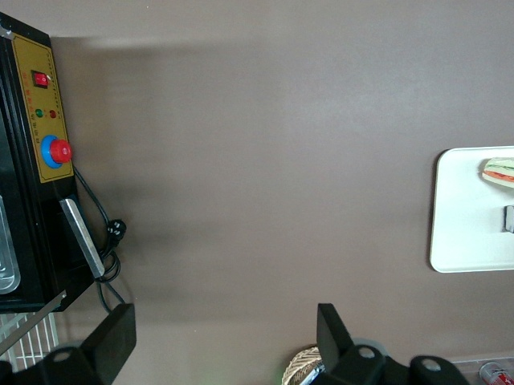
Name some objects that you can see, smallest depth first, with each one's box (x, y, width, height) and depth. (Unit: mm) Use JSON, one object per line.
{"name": "black toaster oven", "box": [0, 13, 96, 300], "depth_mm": 462}
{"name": "white tray", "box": [430, 146, 84, 127], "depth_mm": 617}
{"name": "white wire rack", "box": [0, 313, 59, 59], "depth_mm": 631}
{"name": "wicker basket", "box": [282, 346, 42, 39], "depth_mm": 642}

